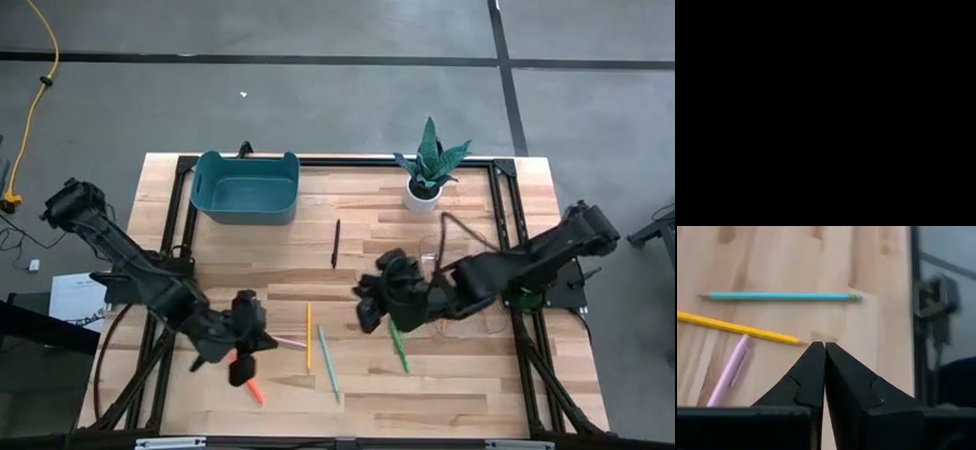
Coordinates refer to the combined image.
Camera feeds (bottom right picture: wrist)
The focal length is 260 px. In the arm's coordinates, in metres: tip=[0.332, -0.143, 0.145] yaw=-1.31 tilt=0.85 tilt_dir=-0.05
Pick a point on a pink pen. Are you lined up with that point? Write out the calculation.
Pink pen: pixel (730, 372)
Where the gripper would land, going straight down: (759, 399)
Error right in the image ≈ -0.029 m
Error up in the image ≈ 0.023 m
Image right, in the arm's axes = (cos(yaw), sin(yaw)) = (cos(-1.31), sin(-1.31)) = (0.258, -0.966)
Image up, in the arm's axes = (-sin(yaw), cos(yaw)) = (0.966, 0.258)
Move = error right · image right + error up · image up = -0.029 · (0.258, -0.966) + 0.023 · (0.966, 0.258) = (0.015, 0.034) m
New position = tip + move = (0.332, -0.143) + (0.015, 0.034) = (0.347, -0.109) m
Distance to move = √(0.015² + 0.034²) = 0.037 m
Lined up (within 0.02 m)? 0.037 ≥ 0.02, so no
